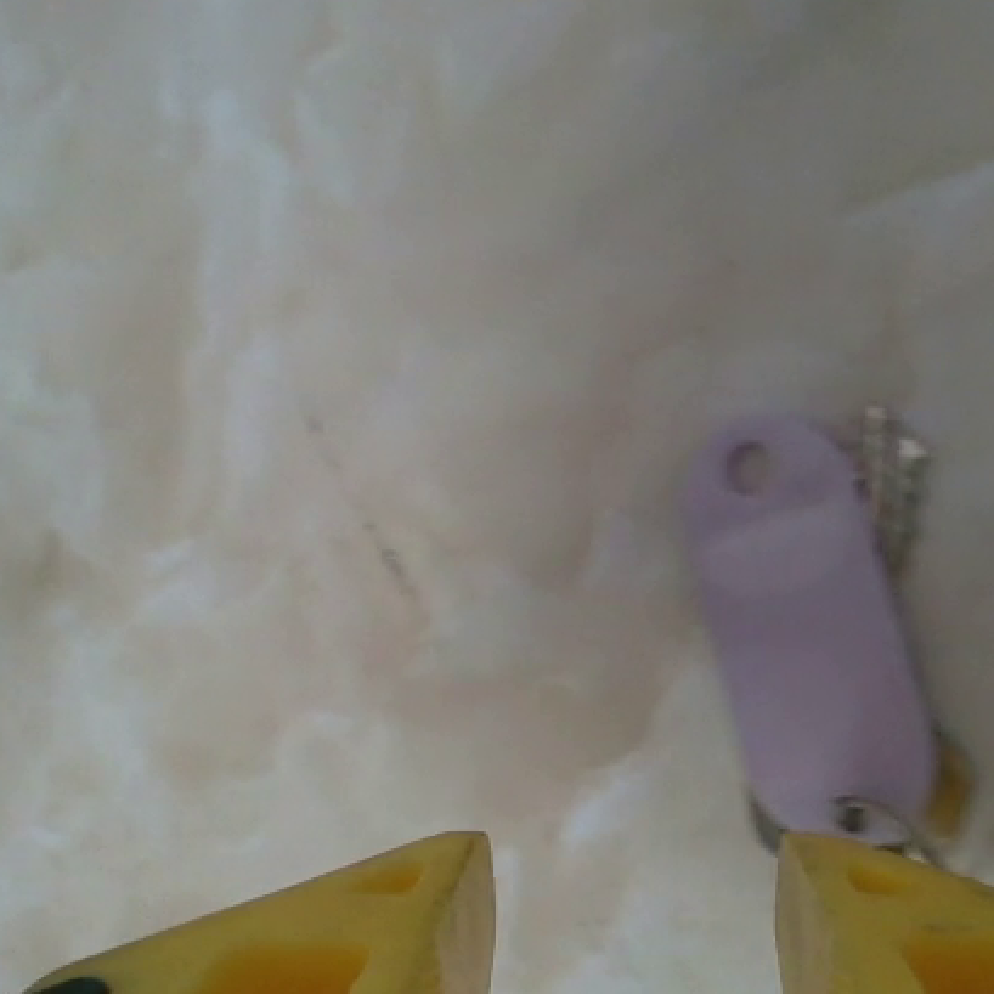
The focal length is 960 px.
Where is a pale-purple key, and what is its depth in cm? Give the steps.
Pixel: (793, 591)
Edges: (751, 418), (851, 797)
Size in the image = √((851 − 751)² + (797 − 418)²) = 392 px
Real size ≈ 4.4 cm
Depth = focal length × real size / size in the image = 960 × 4.4 / 392 = 10.8 cm
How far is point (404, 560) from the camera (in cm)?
13.5
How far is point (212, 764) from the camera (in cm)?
15.8
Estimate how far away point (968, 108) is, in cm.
9.5
